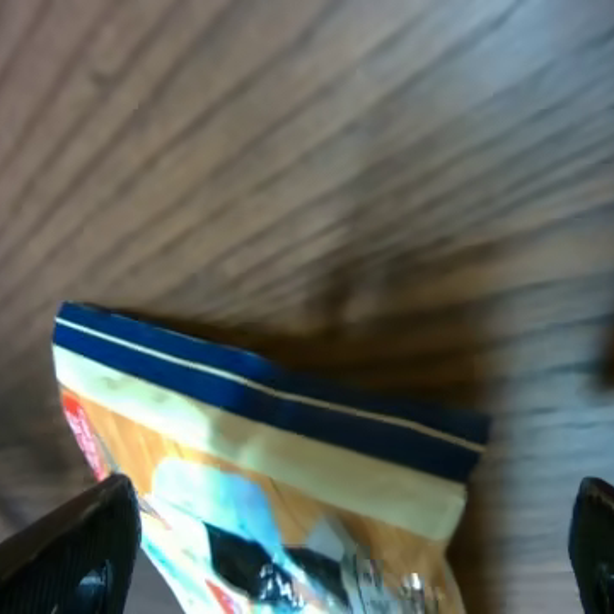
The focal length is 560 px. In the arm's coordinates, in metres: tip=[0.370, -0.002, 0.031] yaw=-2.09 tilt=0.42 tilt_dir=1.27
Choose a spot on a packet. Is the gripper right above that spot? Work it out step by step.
Packet: at (297, 474)
Going straight down, the gripper lands at: (419, 383)
Offset right in the image ≈ -0.013 m
Offset up in the image ≈ -0.002 m
Image right, in the arm's axes = (cos(yaw), sin(yaw)) = (cos(-2.09), sin(-2.09)) = (-0.496, -0.868)
Image up, in the arm's axes = (-sin(yaw), cos(yaw)) = (0.868, -0.496)
Move = offset right * image right + offset up * image up = -0.013 * (-0.496, -0.868) + (-0.002) * (0.868, -0.496) = (0.005, 0.012) m
Goal = tip + move = (0.370, -0.002) + (0.005, 0.012) = (0.375, 0.010) m
Distance to move = sqrt(0.005^2 + 0.012^2) = 0.013 m
Lined up (within 0.02 m)? 0.013 < 0.02, so yes
